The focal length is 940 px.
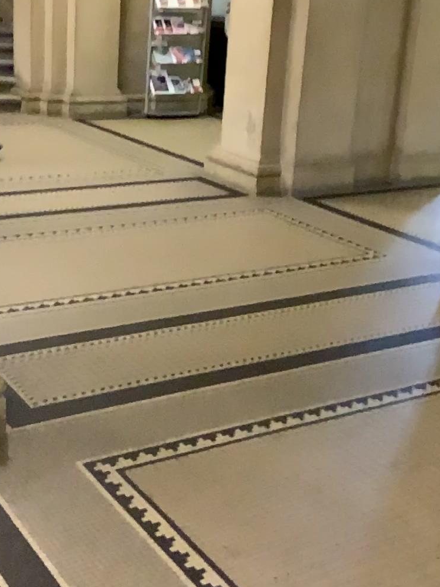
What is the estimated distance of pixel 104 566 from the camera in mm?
2609

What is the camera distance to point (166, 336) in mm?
4238

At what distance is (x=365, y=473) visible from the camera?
3225mm

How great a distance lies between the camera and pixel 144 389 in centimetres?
371

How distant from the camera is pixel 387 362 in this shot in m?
4.12

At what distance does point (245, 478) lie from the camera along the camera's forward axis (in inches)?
123

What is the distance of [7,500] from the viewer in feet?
9.43

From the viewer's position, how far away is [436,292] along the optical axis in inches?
197

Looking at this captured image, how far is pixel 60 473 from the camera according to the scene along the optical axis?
10.0ft
